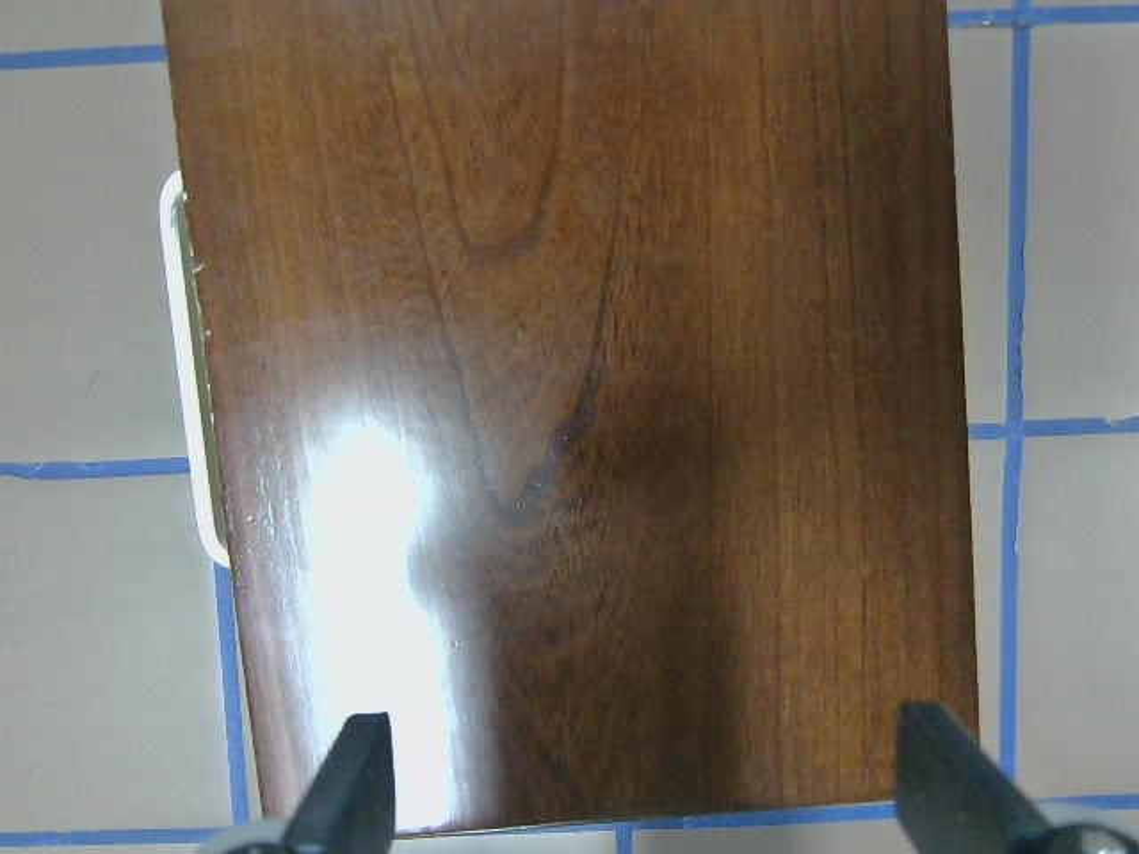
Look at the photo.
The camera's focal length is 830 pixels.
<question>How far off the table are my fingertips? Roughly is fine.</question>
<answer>0.13 m</answer>
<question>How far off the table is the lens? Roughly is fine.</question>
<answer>0.28 m</answer>
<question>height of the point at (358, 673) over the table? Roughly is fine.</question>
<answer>0.00 m</answer>
